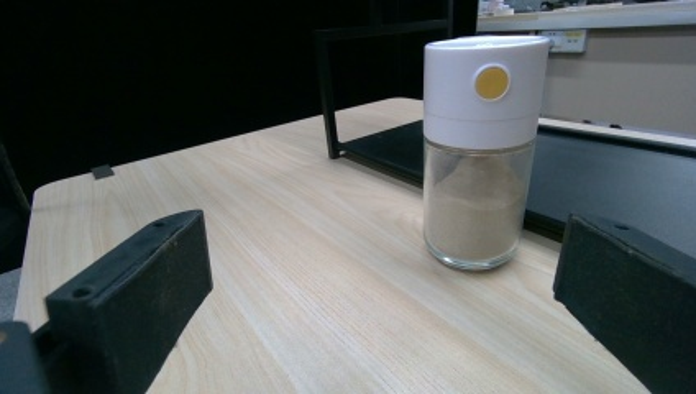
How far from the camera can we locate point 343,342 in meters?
0.176

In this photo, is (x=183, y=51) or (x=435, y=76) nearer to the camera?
(x=435, y=76)

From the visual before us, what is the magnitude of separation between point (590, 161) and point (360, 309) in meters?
0.273

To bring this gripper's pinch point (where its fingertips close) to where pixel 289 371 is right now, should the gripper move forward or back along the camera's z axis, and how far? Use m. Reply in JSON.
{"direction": "forward", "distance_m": 0.051}

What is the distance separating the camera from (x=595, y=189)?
28.0 cm

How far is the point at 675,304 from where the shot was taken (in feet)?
0.221

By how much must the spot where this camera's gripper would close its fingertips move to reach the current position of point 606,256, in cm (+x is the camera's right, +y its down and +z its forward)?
(5.1, 0.7, -3.1)

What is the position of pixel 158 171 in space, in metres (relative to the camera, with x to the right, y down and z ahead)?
(-0.226, -0.030, 0.426)

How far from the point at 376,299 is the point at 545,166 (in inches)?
8.88

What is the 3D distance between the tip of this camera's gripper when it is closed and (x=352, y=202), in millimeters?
197

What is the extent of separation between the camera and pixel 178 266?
7.6 centimetres

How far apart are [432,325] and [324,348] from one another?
55mm

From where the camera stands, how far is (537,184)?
294mm

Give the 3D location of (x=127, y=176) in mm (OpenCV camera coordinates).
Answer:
(-261, -24, 420)

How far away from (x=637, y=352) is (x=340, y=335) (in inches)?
5.03

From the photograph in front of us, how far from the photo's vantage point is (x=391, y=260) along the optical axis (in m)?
0.231

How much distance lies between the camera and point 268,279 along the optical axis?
0.737 ft

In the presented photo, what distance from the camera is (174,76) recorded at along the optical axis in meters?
0.731

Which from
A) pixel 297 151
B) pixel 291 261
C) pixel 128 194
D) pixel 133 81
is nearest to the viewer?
pixel 291 261

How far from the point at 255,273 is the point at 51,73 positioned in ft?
2.108

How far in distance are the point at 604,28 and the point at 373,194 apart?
4.611 feet

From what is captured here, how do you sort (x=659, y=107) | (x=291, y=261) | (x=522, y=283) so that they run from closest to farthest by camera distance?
(x=522, y=283)
(x=291, y=261)
(x=659, y=107)

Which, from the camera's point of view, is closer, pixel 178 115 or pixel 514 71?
pixel 514 71

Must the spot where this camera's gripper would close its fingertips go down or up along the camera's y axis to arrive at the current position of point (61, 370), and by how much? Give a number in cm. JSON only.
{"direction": "down", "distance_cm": 2.0}

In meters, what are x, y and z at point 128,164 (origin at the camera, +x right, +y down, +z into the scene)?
(-0.282, -0.041, 0.458)

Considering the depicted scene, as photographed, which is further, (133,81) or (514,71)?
(133,81)

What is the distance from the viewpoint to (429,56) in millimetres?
178
